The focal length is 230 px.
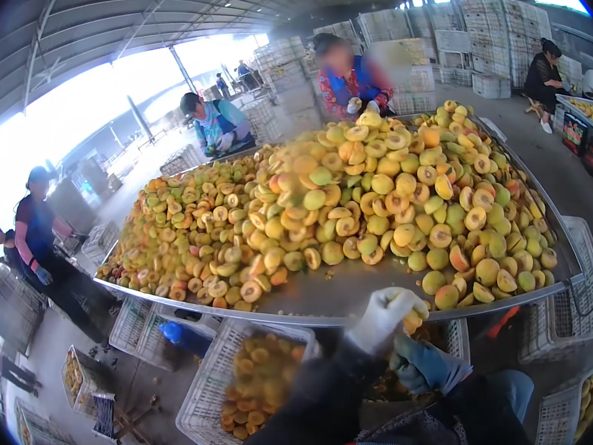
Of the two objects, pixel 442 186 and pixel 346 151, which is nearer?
pixel 442 186

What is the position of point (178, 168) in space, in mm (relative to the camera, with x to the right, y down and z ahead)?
(-1217, -551, 2136)

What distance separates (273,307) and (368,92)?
1.326 meters

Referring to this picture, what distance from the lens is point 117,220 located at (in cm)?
202.6

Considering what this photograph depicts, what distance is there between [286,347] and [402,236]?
54.1 centimetres

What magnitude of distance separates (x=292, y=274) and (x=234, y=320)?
1.098ft

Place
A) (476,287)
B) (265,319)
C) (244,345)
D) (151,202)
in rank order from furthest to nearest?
(151,202) → (244,345) → (265,319) → (476,287)

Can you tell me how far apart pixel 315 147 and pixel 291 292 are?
1.384 ft

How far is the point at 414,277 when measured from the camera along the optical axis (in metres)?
0.522

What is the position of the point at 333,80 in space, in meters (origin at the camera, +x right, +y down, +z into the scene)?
(0.237, -0.902, 1.270)

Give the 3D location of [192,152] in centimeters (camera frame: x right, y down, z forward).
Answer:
(-109.9, -73.0, 220.5)

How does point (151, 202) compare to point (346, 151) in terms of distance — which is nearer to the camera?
point (346, 151)

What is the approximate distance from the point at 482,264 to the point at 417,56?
235.2 centimetres

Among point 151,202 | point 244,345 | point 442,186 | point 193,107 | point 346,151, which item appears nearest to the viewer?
point 442,186

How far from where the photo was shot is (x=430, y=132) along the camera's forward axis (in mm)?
589

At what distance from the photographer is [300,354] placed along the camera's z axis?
0.700 meters

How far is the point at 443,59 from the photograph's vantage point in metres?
2.546

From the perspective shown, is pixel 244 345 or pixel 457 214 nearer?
pixel 457 214

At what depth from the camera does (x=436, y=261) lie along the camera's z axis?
49.3cm

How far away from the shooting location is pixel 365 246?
1.951 ft

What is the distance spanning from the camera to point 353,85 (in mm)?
1261

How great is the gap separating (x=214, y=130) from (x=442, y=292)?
5.666 feet

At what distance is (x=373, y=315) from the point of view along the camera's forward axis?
0.341m
